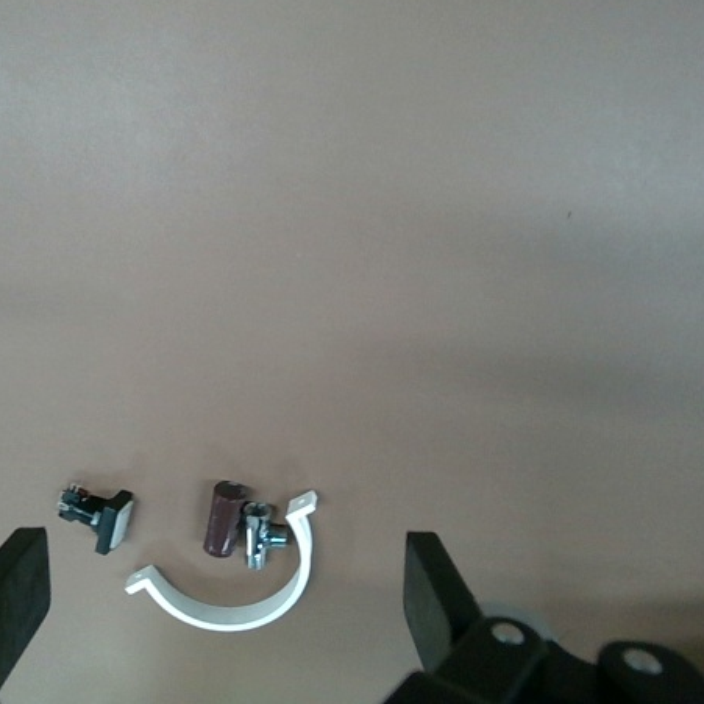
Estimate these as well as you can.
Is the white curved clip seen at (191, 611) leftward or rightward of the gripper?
Left.
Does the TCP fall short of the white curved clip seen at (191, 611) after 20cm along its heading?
Yes.
